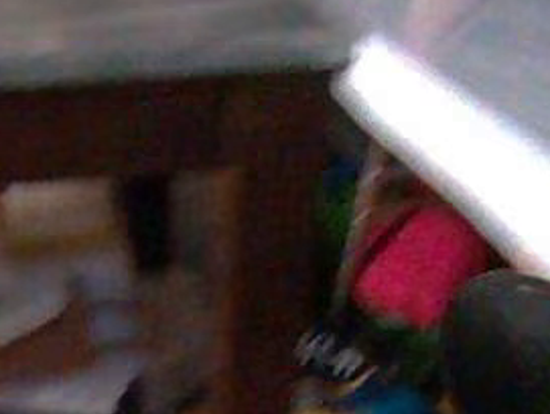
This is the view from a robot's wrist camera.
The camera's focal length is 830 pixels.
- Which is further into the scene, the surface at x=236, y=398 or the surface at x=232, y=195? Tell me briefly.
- Farther: the surface at x=236, y=398
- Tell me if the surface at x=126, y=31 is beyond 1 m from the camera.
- No.
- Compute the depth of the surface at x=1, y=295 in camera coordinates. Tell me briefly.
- About 0.942 m.
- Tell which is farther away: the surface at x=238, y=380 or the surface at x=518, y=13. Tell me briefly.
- The surface at x=238, y=380 is farther.
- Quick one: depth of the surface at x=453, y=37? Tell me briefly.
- The surface at x=453, y=37 sits about 0.497 m away.
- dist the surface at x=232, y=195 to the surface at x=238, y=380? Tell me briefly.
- 0.164 m or so.
